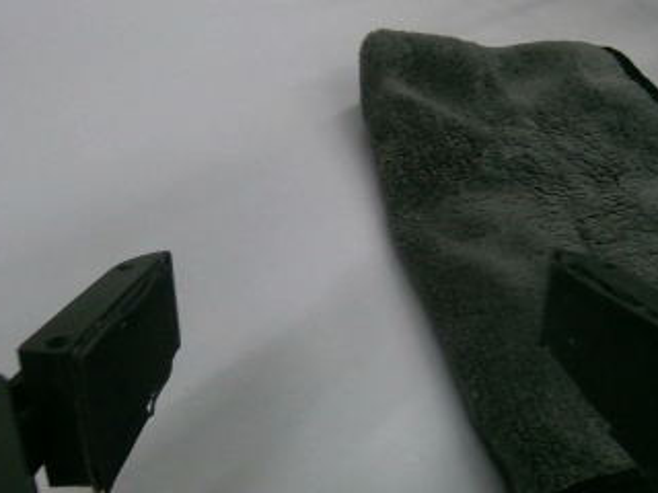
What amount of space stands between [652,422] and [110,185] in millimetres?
178

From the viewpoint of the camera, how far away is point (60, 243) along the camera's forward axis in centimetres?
15.4

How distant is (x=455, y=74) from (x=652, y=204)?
0.327 feet

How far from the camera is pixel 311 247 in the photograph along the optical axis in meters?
0.172

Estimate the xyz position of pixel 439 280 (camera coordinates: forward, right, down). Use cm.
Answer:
(16.0, 3.9, 1.2)

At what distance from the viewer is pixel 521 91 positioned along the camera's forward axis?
21.7 centimetres

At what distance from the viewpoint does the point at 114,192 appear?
17.1 cm

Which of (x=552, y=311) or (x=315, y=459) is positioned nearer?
(x=552, y=311)

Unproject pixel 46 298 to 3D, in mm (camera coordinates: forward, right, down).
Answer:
(142, -93, 17)

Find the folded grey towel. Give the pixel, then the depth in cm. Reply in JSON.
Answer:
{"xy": [535, 206], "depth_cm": 17.8}

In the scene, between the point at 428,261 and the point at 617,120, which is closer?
the point at 428,261

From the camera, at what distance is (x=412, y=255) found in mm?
169

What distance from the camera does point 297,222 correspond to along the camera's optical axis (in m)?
0.178

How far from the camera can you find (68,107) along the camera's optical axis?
0.632ft

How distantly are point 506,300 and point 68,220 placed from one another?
157 millimetres

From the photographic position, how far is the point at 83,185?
0.559ft

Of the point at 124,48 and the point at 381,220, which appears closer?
the point at 381,220

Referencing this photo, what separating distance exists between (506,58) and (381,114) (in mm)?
86
